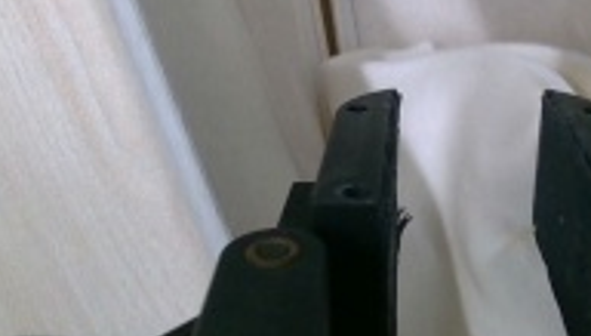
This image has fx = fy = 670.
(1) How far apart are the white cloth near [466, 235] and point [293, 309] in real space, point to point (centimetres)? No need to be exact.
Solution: I get 10 cm.
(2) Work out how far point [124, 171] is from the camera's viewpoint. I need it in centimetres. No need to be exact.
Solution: Estimated at 22 cm.
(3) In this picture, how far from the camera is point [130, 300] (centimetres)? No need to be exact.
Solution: Depth: 22 cm.
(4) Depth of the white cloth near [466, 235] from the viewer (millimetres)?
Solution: I'd estimate 152 mm.
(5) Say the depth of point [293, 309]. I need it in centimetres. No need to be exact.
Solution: That's 6 cm.
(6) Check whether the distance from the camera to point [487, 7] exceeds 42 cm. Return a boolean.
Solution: False
